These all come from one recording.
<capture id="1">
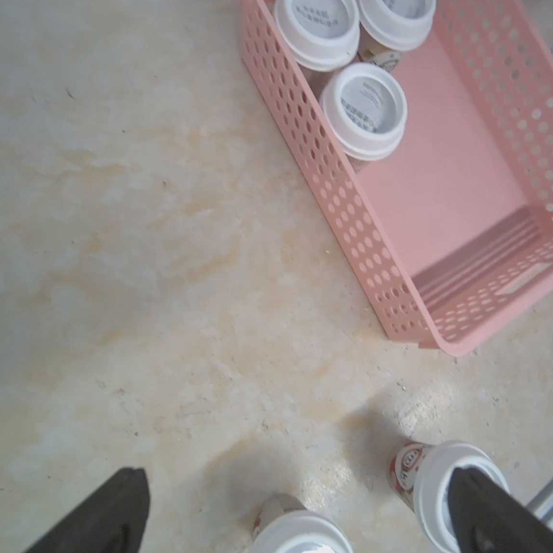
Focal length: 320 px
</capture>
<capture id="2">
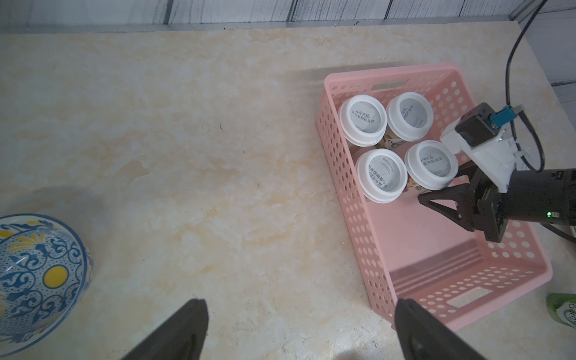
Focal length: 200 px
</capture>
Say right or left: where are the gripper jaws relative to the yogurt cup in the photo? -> left
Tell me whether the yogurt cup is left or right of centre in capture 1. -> right
